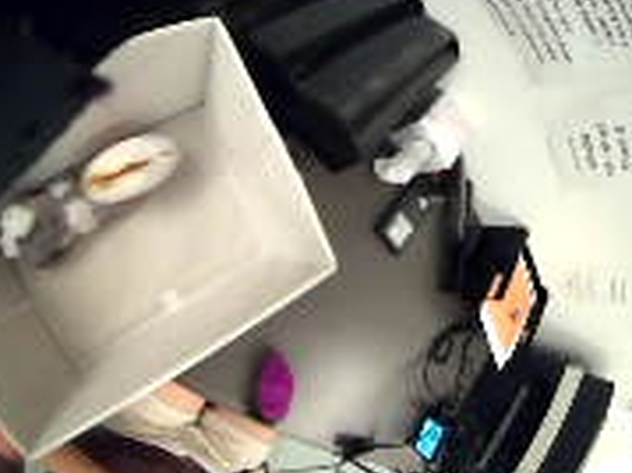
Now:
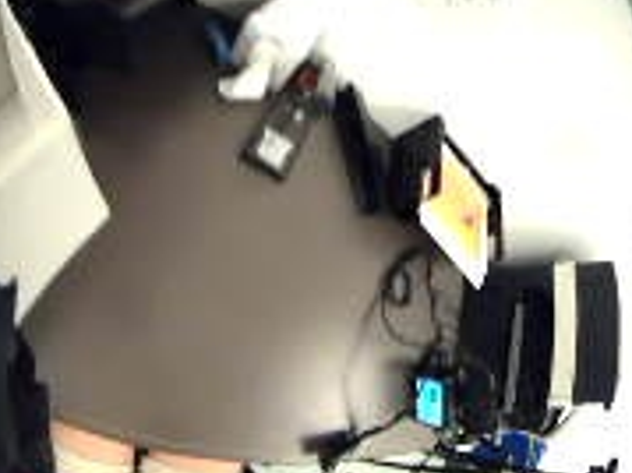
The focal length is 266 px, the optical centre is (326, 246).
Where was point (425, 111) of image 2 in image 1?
[518, 221]
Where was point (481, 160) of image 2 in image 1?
[545, 271]
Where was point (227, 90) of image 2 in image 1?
[381, 171]
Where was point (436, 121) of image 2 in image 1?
[522, 232]
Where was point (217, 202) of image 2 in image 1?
[345, 258]
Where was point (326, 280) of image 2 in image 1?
[396, 331]
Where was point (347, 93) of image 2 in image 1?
[464, 187]
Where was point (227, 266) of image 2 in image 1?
[338, 305]
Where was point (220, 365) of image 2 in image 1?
[309, 370]
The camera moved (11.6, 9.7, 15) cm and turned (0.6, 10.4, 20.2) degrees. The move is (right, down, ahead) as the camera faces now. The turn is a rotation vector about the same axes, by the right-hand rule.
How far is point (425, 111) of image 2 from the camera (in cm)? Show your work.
Same point in image 1: (518, 221)
Lens distortion: too large to triangulate
Depth by eye ≈ 57.1 cm
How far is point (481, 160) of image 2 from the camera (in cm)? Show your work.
Same point in image 1: (545, 271)
Lens distortion: too large to triangulate
Depth by eye ≈ 64.8 cm
